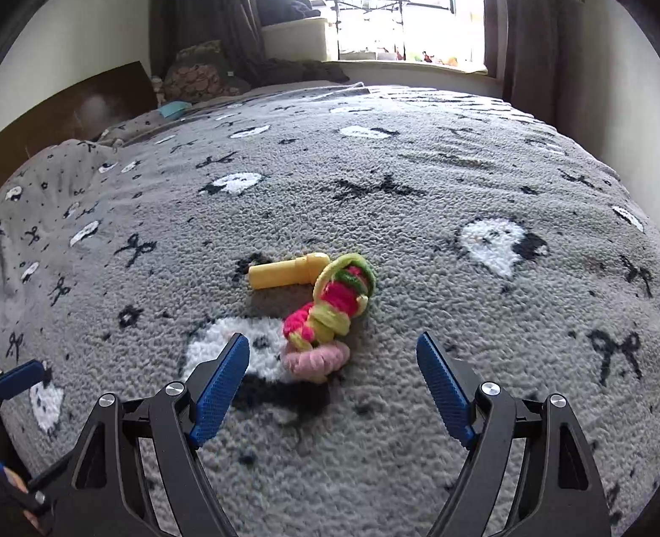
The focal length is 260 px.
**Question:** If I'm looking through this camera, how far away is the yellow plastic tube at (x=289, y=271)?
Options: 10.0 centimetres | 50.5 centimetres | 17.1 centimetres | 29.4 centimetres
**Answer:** 17.1 centimetres

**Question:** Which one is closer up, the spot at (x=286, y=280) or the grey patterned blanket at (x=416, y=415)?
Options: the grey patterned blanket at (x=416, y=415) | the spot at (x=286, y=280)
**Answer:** the grey patterned blanket at (x=416, y=415)

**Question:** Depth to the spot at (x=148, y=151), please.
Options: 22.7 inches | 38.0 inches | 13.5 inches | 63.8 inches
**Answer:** 22.7 inches

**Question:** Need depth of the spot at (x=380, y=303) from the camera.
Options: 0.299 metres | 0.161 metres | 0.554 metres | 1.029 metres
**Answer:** 0.161 metres

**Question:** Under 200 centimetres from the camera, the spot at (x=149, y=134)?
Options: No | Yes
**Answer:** Yes

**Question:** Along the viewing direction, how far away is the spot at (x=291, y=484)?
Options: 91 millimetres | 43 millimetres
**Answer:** 91 millimetres

